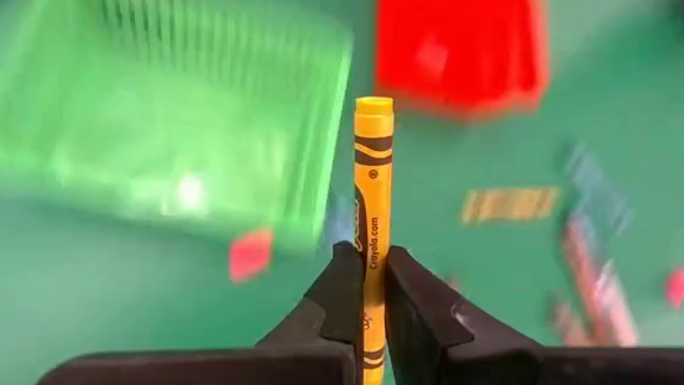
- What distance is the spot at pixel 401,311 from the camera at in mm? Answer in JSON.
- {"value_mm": 78}
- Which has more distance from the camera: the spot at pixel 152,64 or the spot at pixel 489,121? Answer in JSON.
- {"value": "spot at pixel 489,121"}
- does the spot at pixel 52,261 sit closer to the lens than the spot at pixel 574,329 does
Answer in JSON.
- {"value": true}
